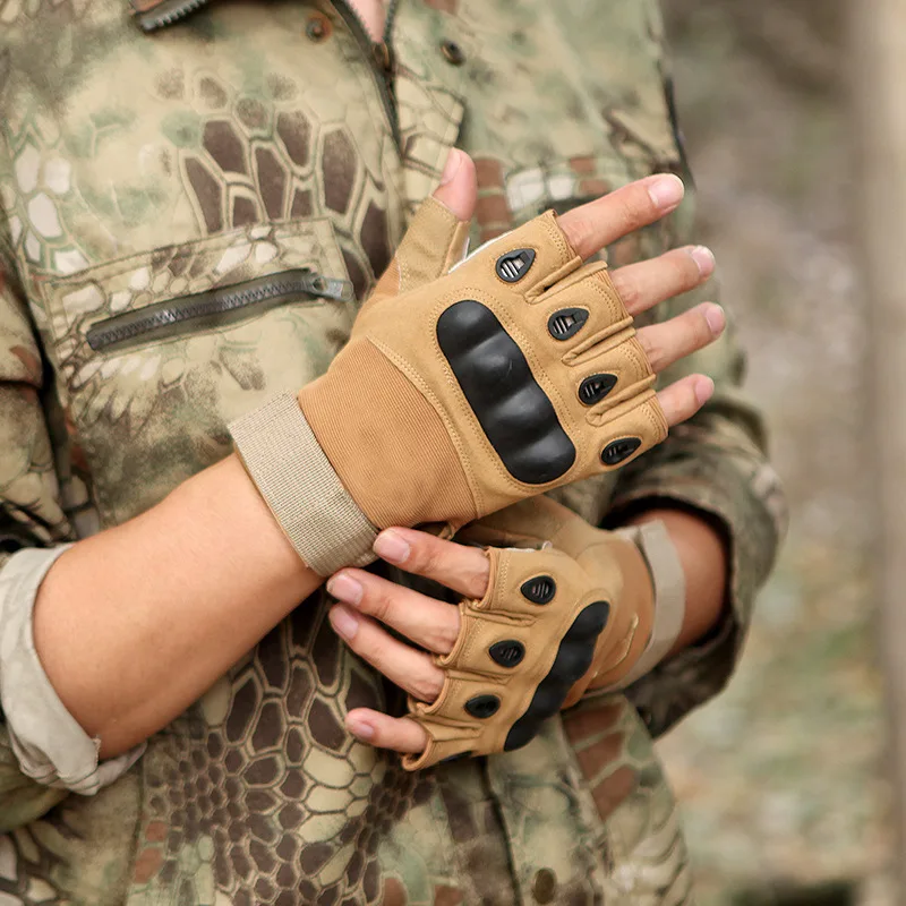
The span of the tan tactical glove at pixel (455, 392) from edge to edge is 10cm.
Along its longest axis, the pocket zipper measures 11cm.
